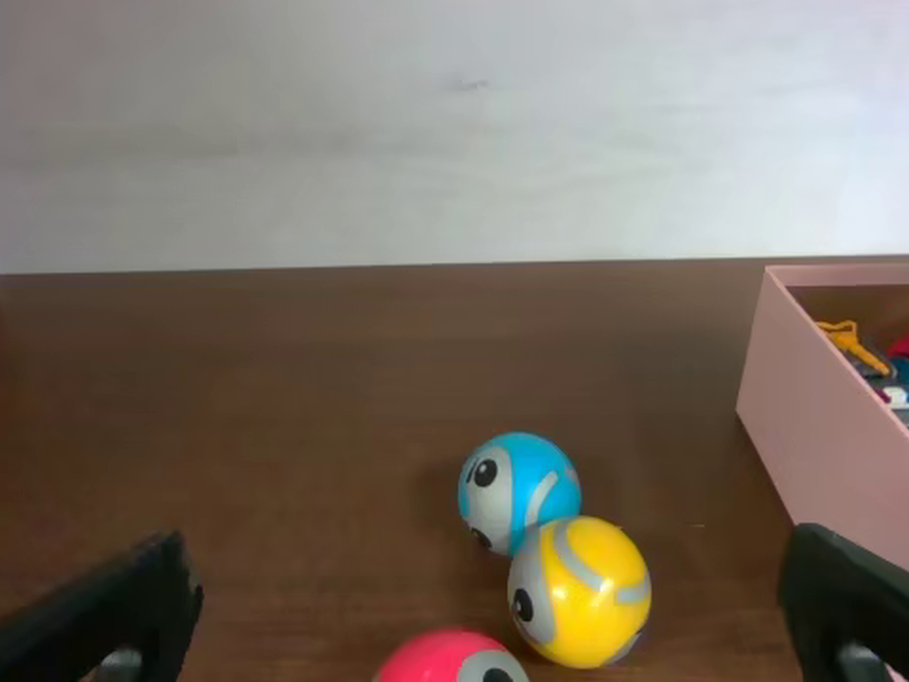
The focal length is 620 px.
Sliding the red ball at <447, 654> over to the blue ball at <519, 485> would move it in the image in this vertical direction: up.
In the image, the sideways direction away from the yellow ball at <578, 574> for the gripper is left.
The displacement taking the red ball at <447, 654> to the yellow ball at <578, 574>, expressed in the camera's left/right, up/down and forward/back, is 4.7 cm right, 1.6 cm up and 2.8 cm forward.
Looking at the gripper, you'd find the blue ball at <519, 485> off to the right in this shot.
